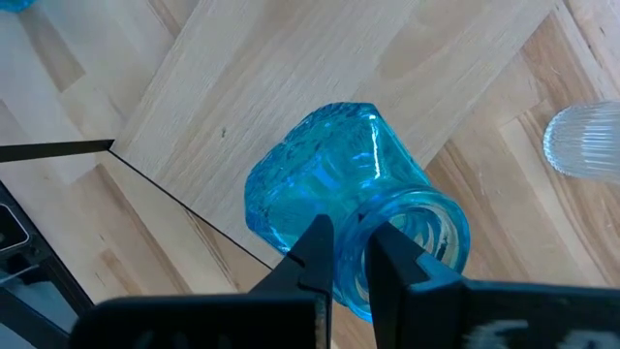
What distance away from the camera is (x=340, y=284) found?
0.312 feet

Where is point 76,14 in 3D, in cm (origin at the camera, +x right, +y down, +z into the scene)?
(-20.8, -13.8, 26.8)

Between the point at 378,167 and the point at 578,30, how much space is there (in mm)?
250

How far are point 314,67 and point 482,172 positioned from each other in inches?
6.53

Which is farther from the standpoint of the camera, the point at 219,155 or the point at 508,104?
the point at 508,104

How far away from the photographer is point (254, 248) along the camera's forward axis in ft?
0.783

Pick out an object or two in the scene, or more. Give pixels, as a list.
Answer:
- blue cut-glass vase (339, 194)

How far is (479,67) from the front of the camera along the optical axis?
0.209 m

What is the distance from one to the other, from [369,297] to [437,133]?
158mm

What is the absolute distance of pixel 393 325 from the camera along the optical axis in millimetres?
71

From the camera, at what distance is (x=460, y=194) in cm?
26.8

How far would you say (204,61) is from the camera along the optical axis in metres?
0.222

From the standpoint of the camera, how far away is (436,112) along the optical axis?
8.48 inches

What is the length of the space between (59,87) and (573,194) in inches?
17.98

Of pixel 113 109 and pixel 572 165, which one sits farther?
pixel 113 109

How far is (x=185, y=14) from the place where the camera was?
0.858 feet

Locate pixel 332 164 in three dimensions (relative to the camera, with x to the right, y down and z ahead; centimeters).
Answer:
(0.6, -0.4, 11.5)

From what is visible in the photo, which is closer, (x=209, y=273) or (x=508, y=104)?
(x=508, y=104)
